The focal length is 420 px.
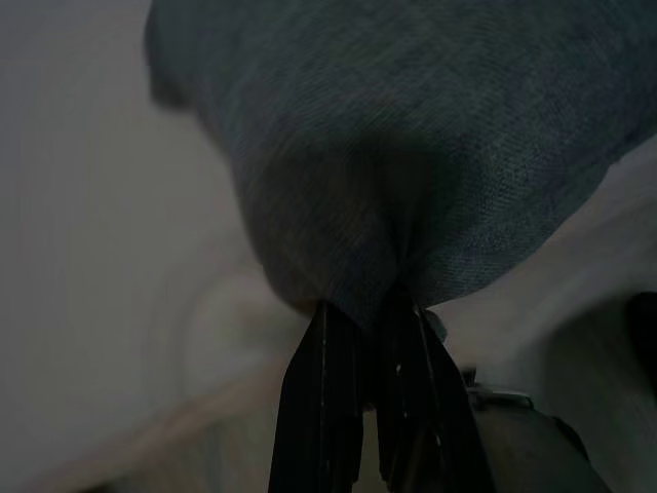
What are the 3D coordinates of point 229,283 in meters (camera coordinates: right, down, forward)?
(-0.064, 0.024, 0.259)

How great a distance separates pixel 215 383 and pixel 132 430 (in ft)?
0.240

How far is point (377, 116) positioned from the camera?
0.078 metres

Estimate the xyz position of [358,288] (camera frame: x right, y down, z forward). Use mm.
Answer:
(5, 8, 81)

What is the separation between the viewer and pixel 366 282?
0.266ft

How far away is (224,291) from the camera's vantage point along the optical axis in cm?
25.9

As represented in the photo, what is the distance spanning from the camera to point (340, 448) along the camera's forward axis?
0.065 metres

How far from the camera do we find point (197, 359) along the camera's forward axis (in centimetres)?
26.3

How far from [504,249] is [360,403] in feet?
0.161

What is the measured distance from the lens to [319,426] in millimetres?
64

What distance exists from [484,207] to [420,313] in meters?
0.025

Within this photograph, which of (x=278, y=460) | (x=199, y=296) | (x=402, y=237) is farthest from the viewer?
(x=199, y=296)

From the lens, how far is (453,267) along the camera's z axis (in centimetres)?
9.3

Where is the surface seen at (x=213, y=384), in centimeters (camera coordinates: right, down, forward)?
(-7.5, 8.6, 25.9)

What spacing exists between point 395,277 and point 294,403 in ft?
0.100

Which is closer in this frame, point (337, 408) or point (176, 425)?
point (337, 408)

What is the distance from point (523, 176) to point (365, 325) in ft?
0.139

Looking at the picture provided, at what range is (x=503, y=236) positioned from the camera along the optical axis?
0.091m

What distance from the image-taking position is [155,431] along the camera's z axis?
10.77 inches

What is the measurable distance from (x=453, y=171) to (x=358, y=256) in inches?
0.95

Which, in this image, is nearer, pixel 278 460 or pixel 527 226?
pixel 278 460

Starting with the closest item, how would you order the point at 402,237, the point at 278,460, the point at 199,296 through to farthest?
the point at 278,460 → the point at 402,237 → the point at 199,296

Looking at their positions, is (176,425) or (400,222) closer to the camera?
(400,222)
